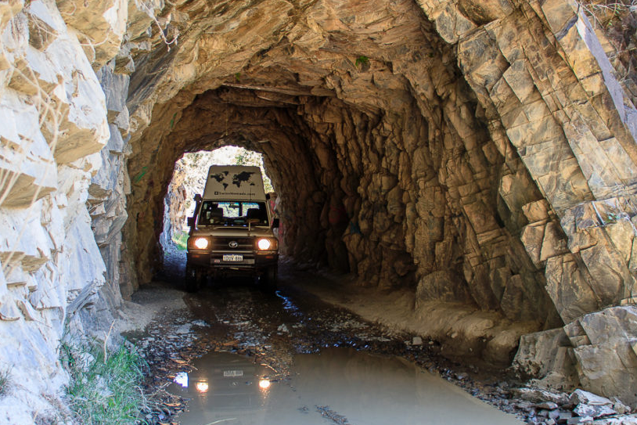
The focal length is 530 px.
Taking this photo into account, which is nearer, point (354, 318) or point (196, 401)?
point (196, 401)

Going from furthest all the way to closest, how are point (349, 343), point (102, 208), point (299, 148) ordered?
point (299, 148) → point (349, 343) → point (102, 208)

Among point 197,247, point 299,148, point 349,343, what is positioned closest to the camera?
point 349,343

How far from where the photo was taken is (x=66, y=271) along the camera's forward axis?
4140 mm

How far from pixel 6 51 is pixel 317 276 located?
12706 millimetres

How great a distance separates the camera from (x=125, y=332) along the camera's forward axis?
7.59m

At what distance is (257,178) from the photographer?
1330 centimetres

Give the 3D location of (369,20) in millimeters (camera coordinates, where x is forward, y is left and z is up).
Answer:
(8379, -801, 2997)

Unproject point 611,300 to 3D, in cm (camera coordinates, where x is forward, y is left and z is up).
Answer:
(607, -331, -99)

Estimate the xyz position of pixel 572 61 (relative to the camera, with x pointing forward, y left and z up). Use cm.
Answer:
(663, -313, 186)

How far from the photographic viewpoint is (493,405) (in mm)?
5692

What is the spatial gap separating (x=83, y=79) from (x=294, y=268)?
13.8 m

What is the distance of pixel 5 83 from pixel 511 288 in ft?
22.6

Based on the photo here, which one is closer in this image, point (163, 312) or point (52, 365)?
point (52, 365)

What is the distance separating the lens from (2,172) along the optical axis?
8.58 feet

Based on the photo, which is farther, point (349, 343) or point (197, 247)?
point (197, 247)

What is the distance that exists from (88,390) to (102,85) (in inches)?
119

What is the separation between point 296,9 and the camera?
8121 millimetres

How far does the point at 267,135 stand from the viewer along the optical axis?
679 inches

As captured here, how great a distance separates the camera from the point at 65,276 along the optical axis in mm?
4085

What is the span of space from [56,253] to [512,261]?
6159 millimetres

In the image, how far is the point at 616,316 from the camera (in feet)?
18.5

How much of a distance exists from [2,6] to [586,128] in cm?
633
